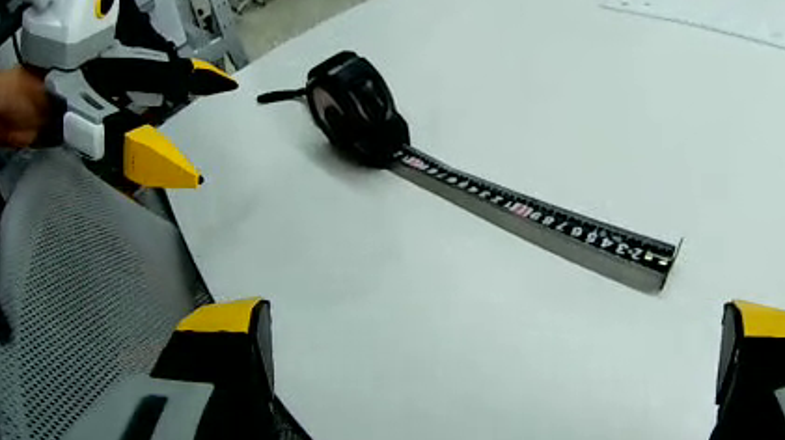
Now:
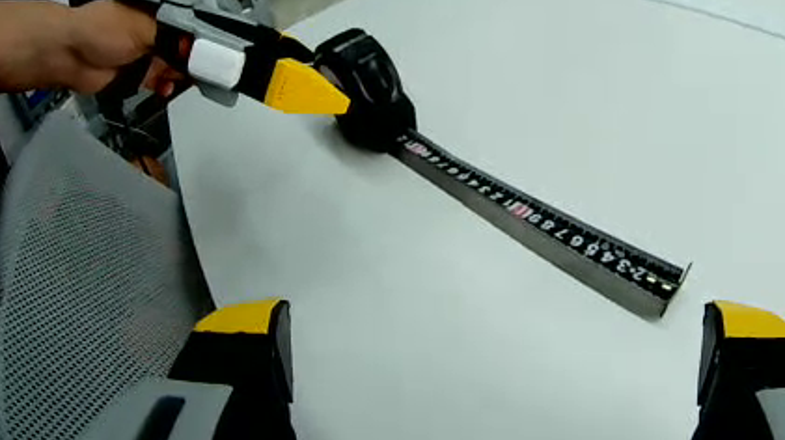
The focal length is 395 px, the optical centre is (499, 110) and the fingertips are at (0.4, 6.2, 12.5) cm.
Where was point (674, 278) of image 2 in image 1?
[668, 254]
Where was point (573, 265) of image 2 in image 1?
[573, 252]
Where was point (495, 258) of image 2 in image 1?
[496, 253]
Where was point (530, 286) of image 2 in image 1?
[531, 274]
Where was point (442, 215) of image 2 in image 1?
[442, 219]
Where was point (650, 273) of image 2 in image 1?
[647, 252]
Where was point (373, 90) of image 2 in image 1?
[370, 109]
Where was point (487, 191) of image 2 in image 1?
[487, 195]
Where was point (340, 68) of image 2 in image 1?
[336, 89]
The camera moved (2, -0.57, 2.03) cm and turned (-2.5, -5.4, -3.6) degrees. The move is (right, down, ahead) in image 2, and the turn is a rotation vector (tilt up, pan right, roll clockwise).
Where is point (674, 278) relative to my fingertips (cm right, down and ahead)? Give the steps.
In image 1: (668, 254)
Lens distortion: too large to triangulate
Depth by eye ≈ 17.3 cm
Right of the camera ≈ 8.8 cm
Down from the camera ≈ 8.5 cm
From the fingertips = (right, down, depth) - fingertips = (8.8, 8.5, 17.3) - (0.4, 6.2, 12.5) = (8.4, 2.3, 4.8) cm
Is that point where the fingertips would close? no
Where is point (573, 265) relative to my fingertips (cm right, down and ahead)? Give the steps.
In image 1: (573, 252)
Lens distortion: small
Without the rotation = (573, 252) rotated by (2.5, 5.4, 3.6) degrees = (602, 241)
Shift in x = 602 - 573 = 29 px
Pixels from centre = 602 - 499 = 103 px
Depth = (focal length × move right - pixels from centre × move ahead) / shift = (395 × 2 - 103 × 2.03) / 29 = (790 - 209.09) / 29 = 580.91 / 29 = 20.0 cm
Right of the camera ≈ 4.0 cm
Down from the camera ≈ 8.4 cm
From the fingertips = (right, down, depth) - fingertips = (4.0, 8.4, 20.0) - (0.4, 6.2, 12.5) = (3.6, 2.2, 7.5) cm
Is that point where the fingertips would close? no
